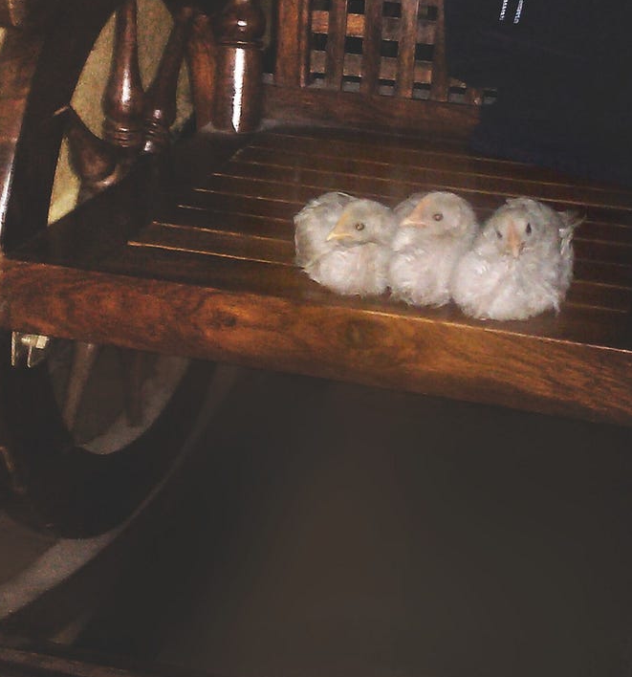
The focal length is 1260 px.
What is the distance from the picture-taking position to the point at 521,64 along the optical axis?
146 centimetres

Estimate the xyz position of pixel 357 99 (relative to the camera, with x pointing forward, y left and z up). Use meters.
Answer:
(1.57, -0.05, 0.30)

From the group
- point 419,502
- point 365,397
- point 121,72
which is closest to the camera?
point 121,72

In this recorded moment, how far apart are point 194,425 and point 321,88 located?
18.9 inches

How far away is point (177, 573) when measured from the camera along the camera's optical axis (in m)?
1.42

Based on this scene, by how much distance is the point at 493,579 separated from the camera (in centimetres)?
144

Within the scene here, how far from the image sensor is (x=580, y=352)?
960mm

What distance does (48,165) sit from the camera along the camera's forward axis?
1.10 m

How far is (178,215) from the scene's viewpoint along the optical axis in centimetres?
121

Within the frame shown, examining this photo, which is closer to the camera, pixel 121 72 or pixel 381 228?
pixel 381 228

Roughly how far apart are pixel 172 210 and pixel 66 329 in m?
0.22

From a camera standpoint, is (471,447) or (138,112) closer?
(138,112)

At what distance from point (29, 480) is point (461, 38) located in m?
0.74

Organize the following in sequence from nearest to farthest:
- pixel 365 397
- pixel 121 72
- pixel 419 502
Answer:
pixel 121 72 < pixel 419 502 < pixel 365 397

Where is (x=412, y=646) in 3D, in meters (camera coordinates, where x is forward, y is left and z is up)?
(1.31, -0.10, -0.32)

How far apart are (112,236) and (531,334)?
394 mm

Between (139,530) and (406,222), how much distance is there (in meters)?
0.57

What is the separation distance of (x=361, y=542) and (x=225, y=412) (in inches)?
15.0

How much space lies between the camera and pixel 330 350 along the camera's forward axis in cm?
101

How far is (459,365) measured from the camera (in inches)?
38.8

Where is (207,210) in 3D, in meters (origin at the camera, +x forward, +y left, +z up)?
(1.23, 0.11, 0.12)

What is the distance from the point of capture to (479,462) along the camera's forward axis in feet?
5.65

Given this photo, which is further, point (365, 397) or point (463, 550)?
point (365, 397)
